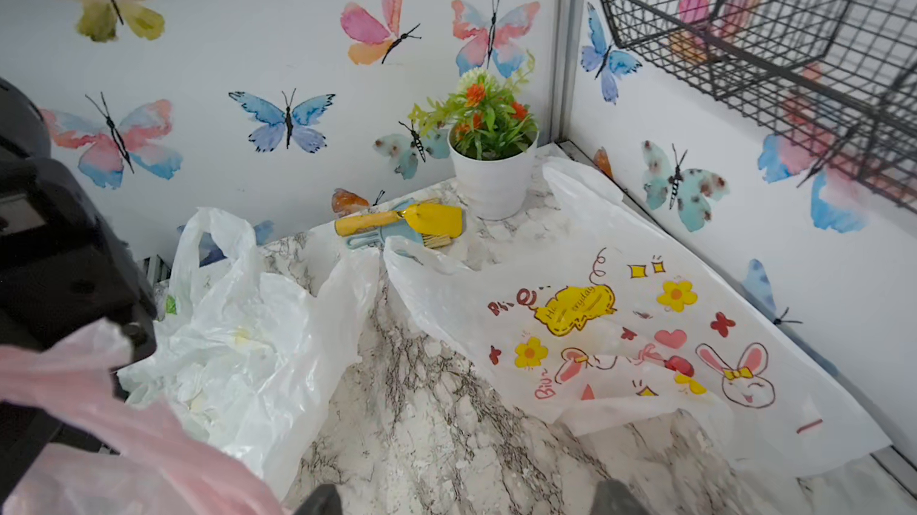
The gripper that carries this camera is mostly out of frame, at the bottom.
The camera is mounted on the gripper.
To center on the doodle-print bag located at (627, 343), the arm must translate right.
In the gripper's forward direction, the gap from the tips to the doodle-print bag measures 10.5 inches.
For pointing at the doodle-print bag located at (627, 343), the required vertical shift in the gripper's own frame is down.
